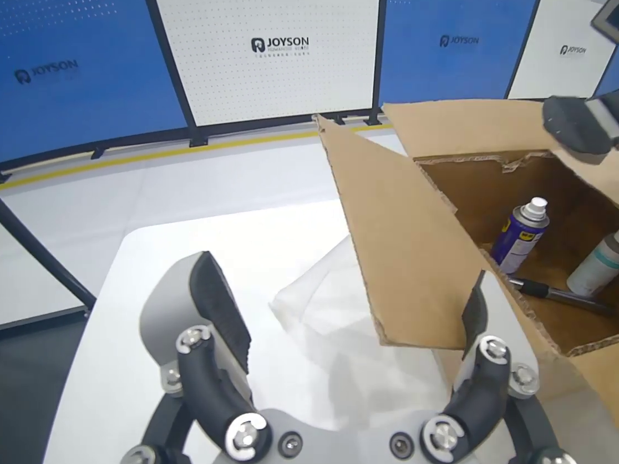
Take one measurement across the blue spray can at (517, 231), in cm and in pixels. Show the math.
Actual size ≈ 4.3 cm
Endpoints: (506, 223), (535, 244)
Size in the image = sqrt((535 - 506)^2 + (244 - 223)^2) = 36 px
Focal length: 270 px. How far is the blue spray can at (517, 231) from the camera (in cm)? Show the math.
Distance = focal length * actual size / size in the image = 270 * 4.3 / 36 = 32.2 cm
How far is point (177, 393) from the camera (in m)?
0.075
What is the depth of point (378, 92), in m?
2.255
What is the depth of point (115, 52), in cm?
154.8
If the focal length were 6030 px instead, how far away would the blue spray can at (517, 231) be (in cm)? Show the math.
Distance = focal length * actual size / size in the image = 6030 * 4.3 / 36 = 720.2 cm
